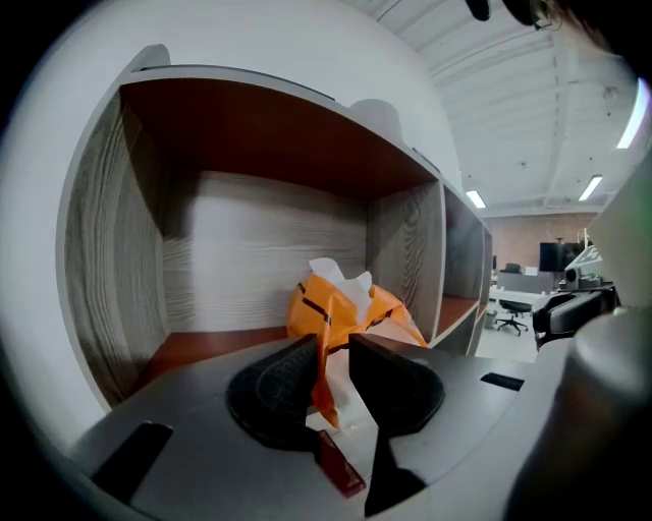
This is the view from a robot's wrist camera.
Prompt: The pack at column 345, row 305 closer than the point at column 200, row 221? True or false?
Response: true

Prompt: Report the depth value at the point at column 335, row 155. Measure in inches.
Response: 5 in

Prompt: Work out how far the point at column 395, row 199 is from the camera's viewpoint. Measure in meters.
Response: 0.21 m

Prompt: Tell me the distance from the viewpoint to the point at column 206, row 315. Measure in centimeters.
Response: 16 cm

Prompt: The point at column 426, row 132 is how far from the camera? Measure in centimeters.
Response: 40 cm

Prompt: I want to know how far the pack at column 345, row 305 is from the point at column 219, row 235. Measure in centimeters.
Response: 17 cm

